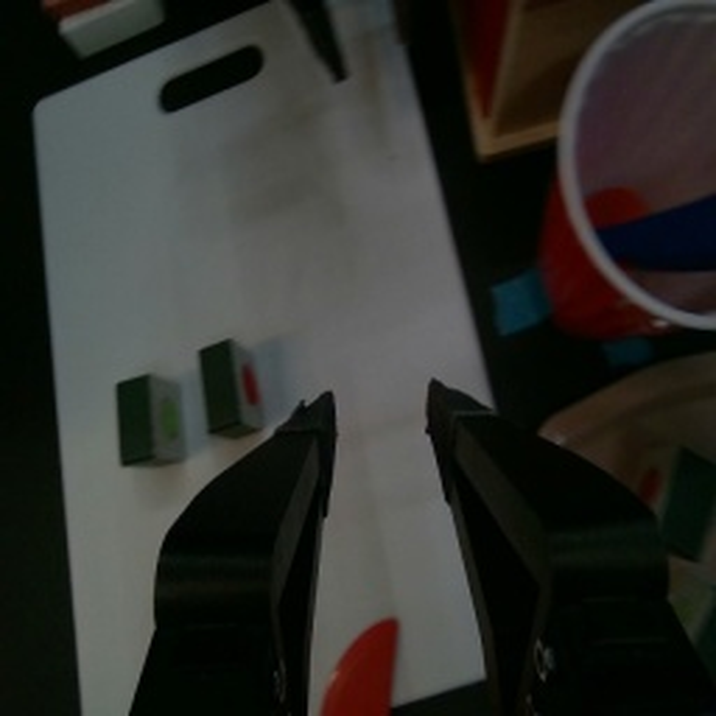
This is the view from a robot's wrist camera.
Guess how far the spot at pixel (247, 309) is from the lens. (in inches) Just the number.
11.2
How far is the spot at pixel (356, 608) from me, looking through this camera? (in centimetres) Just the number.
24.7
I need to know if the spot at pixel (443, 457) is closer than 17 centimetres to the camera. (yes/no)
Yes.
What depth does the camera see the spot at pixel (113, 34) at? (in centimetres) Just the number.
32.8
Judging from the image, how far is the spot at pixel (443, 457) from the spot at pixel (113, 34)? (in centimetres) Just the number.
35.6
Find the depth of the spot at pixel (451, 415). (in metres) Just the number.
0.117
